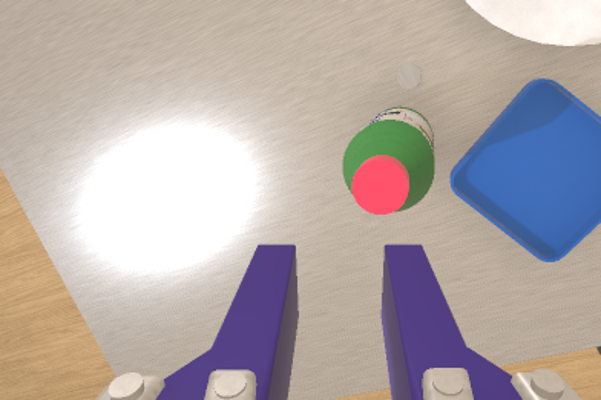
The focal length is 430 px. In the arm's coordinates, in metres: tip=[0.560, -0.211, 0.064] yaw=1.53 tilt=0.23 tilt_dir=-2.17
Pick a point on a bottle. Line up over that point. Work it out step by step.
Bottle: at (385, 173)
Going straight down, the gripper lands at: (386, 171)
Error right in the image ≈ -0.001 m
Error up in the image ≈ -0.001 m
Image right, in the arm's axes = (cos(yaw), sin(yaw)) = (cos(1.53), sin(1.53)) = (0.041, 0.999)
Image up, in the arm's axes = (-sin(yaw), cos(yaw)) = (-0.999, 0.041)
Move = error right × image right + error up × image up = -0.001 × (0.041, 0.999) + (-0.001) × (-0.999, 0.041) = (0.001, -0.001) m
New position = tip + move = (0.560, -0.211) + (0.001, -0.001) = (0.561, -0.212) m
Length of the move = √(0.001² + (-0.001)²) = 0.001 m
Lined up to begin with (within 0.02 m)? 0.001 < 0.02, so yes
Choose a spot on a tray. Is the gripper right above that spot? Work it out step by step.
Tray: at (549, 170)
Going straight down, the gripper lands at: (386, 171)
Error right in the image ≈ 0.118 m
Error up in the image ≈ -0.027 m
Image right, in the arm's axes = (cos(yaw), sin(yaw)) = (cos(1.53), sin(1.53)) = (0.041, 0.999)
Image up, in the arm's axes = (-sin(yaw), cos(yaw)) = (-0.999, 0.041)
Move = error right × image right + error up × image up = 0.118 × (0.041, 0.999) + (-0.027) × (-0.999, 0.041) = (0.032, 0.117) m
New position = tip + move = (0.560, -0.211) + (0.032, 0.117) = (0.592, -0.094) m
Length of the move = √(0.032² + 0.117²) = 0.121 m
Lined up (within 0.02 m)? 0.121 ≥ 0.02, so no
